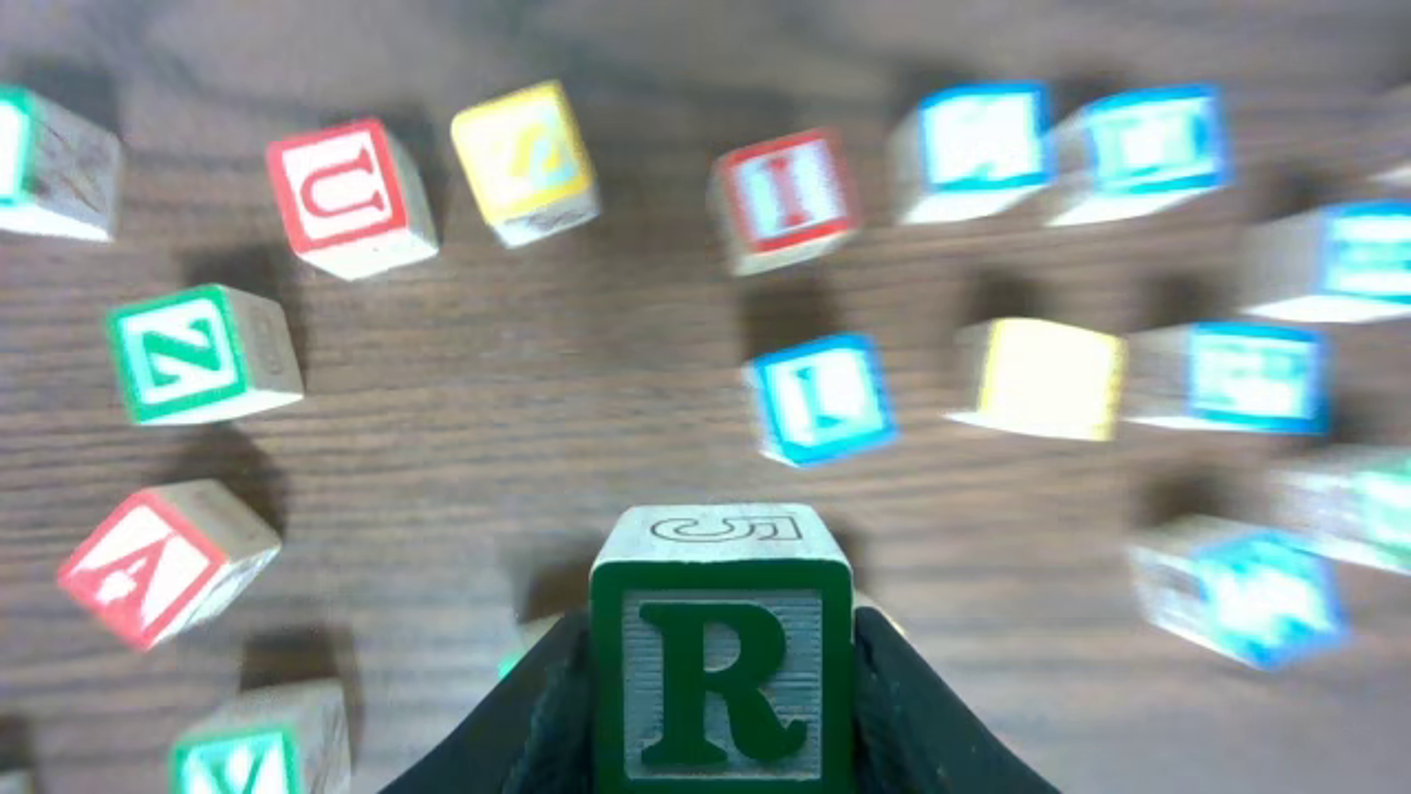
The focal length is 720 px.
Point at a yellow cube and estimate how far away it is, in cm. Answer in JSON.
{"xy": [516, 140], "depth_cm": 19.0}
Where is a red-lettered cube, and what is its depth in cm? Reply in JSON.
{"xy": [349, 195], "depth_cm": 18.5}
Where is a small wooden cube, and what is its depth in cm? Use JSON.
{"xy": [184, 543], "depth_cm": 17.9}
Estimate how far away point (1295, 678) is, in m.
0.240
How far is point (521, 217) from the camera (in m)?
0.193
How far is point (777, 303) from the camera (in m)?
0.226
